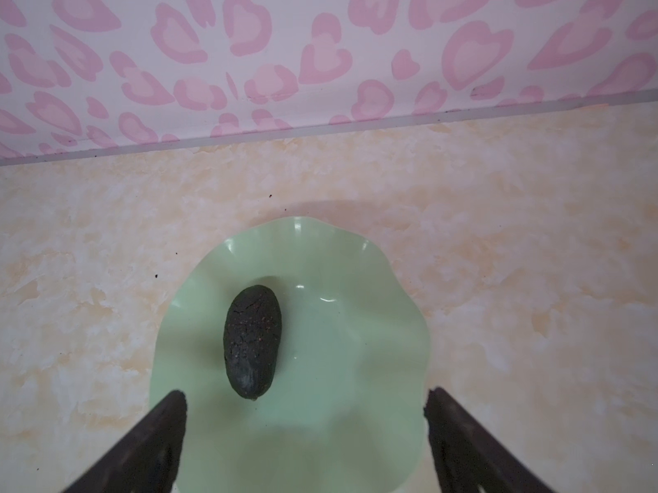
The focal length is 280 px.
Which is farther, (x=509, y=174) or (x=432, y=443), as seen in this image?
(x=509, y=174)

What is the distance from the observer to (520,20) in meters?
0.32

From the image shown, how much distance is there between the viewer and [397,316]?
22.9 centimetres

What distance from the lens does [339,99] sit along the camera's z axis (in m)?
0.39

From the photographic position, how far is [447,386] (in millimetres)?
254

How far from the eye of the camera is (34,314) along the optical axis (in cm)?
31.9

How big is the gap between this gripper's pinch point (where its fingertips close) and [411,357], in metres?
0.14

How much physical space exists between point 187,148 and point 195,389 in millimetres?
332

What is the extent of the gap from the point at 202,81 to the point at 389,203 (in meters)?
0.29

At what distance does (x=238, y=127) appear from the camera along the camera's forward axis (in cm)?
42.9

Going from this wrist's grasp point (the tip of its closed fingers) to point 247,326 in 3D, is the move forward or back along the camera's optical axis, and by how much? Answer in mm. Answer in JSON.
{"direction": "forward", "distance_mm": 142}

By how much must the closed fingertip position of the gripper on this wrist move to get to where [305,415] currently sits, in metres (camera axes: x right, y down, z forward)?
(-0.012, 0.092, 0.155)

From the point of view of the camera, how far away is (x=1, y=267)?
354mm

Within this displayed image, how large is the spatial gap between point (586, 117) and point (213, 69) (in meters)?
0.46

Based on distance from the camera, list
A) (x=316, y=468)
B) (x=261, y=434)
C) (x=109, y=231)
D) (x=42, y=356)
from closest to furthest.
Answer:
1. (x=316, y=468)
2. (x=261, y=434)
3. (x=42, y=356)
4. (x=109, y=231)

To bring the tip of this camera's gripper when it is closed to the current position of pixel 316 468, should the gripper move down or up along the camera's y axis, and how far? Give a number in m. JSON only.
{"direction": "down", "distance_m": 0.109}

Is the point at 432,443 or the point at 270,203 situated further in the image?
the point at 270,203

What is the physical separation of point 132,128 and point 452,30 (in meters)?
0.48

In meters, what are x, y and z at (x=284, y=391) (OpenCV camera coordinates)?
(-0.043, 0.128, 0.258)

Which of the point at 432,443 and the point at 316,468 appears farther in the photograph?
the point at 316,468

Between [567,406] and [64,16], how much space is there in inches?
24.59

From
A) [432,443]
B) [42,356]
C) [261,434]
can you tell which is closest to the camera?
[432,443]

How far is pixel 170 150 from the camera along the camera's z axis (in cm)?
41.4

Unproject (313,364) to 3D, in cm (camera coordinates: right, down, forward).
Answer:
(-1.6, 10.6, 26.5)

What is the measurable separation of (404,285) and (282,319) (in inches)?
5.13

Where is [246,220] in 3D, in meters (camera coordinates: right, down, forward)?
(-0.106, -0.031, 0.345)

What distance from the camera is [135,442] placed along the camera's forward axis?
0.07 m
